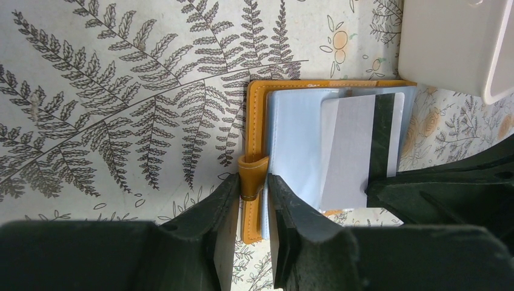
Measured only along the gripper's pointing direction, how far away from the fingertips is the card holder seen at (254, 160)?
1.0 centimeters
